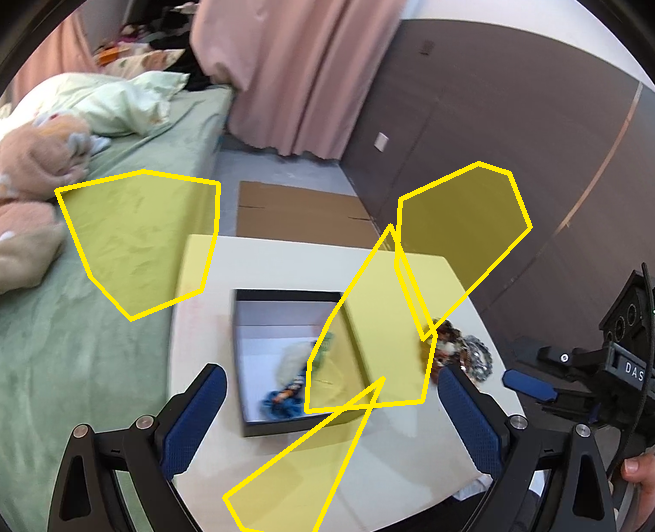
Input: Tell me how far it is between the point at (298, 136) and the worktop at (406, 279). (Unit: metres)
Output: 1.414 m
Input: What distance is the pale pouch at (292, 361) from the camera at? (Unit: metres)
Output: 0.235 m
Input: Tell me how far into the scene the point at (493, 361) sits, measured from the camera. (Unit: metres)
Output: 0.328 m
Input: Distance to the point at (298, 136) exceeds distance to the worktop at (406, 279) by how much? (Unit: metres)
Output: 1.105 m
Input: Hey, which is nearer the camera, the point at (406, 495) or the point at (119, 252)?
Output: The point at (406, 495)
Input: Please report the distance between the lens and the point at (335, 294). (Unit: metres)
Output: 0.253 m
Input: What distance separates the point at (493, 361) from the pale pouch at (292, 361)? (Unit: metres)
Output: 0.307 m
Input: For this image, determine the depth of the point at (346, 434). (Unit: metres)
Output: 0.208 m
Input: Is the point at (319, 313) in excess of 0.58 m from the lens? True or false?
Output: False
